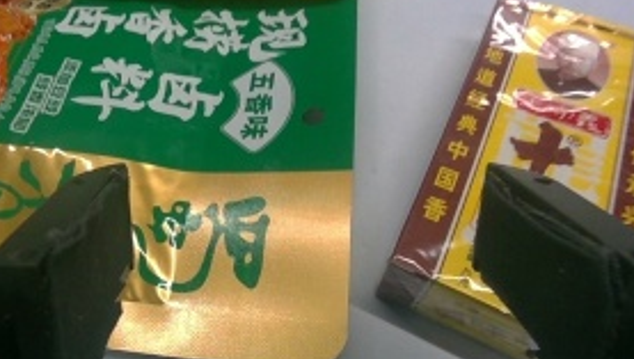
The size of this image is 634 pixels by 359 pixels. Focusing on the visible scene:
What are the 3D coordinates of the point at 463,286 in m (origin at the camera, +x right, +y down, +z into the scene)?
(0.036, 0.027, 0.130)

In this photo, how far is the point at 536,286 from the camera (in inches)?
3.31

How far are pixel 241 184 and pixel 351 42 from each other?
0.071m

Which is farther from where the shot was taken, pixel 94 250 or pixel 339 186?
pixel 339 186

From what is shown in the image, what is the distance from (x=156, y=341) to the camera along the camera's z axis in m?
0.133

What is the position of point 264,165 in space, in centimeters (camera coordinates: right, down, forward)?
(-1.7, -0.4, 16.1)

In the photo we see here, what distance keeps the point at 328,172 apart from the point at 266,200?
0.070 ft

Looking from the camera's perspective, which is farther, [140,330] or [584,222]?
[140,330]

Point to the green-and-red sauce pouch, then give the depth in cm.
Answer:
[124,133], 16.4 cm

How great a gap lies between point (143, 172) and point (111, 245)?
3.15 inches

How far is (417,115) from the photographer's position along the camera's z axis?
0.619 ft

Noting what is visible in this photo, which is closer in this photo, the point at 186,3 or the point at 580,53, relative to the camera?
the point at 580,53

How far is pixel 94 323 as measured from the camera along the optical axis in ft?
0.247

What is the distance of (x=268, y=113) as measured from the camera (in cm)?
17.3

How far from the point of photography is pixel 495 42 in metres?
0.175

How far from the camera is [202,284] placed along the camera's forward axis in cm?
14.2

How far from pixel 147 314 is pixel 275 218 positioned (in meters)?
0.046

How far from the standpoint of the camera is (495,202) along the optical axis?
0.300ft
